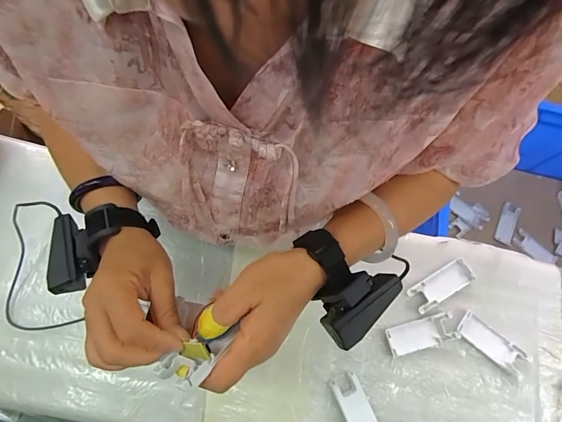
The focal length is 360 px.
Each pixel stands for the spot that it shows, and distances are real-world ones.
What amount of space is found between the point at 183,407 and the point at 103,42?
0.45 meters

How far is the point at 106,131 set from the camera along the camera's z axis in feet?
0.85

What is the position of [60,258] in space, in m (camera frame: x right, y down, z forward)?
(-0.203, 0.044, 0.318)

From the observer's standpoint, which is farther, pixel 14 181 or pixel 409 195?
pixel 14 181

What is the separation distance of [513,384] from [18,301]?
71.5cm

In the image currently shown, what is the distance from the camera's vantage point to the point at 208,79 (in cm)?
20.7

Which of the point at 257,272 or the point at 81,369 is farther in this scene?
the point at 81,369

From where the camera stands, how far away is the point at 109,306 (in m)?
0.25

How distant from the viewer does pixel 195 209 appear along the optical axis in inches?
12.68

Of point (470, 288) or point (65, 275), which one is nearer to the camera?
point (65, 275)

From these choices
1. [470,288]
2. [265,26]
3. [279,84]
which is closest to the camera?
[265,26]

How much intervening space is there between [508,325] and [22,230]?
72.1cm

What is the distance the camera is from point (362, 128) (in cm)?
24.3

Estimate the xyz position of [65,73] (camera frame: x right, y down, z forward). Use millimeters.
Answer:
(-140, -90, 225)

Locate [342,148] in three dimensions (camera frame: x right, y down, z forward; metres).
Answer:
(0.044, -0.045, 0.258)

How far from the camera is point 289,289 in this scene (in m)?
0.27

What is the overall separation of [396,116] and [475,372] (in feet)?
1.50

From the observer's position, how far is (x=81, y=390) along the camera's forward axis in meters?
0.47

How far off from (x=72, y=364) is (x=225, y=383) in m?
0.34

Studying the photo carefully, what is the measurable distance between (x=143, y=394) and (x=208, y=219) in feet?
1.01

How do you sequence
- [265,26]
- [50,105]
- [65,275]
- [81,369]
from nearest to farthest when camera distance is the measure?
[265,26], [50,105], [65,275], [81,369]

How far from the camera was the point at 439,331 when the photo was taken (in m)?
0.53

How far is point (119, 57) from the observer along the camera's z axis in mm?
230
